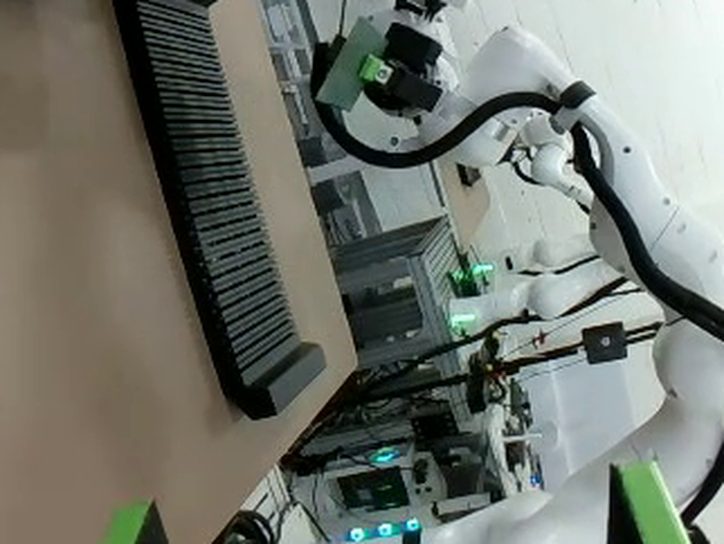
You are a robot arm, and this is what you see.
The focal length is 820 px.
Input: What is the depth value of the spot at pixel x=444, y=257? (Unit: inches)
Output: Around 114.9 inches
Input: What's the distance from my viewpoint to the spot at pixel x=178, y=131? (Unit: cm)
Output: Around 78.0 centimetres
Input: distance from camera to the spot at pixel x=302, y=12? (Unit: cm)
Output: Around 414.0 centimetres
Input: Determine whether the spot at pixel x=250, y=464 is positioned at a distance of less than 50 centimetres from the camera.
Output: No
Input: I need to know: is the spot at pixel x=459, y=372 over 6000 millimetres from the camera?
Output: No
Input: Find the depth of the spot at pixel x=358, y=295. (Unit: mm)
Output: Around 2931 millimetres
